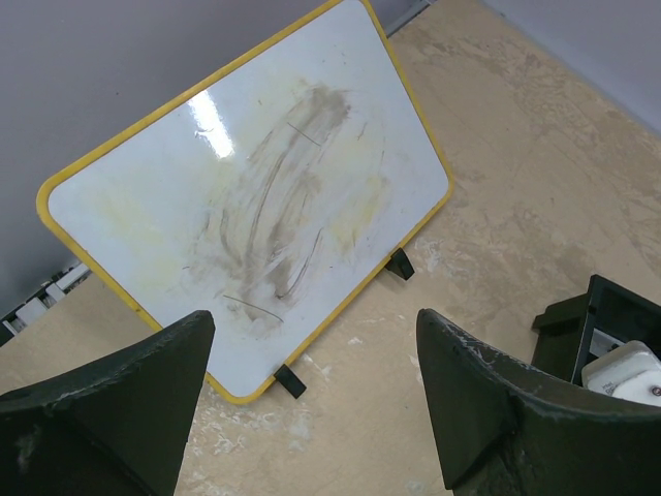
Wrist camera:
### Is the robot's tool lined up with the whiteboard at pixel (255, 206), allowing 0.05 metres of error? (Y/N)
N.

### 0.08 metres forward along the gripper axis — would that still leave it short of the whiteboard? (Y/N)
Y.

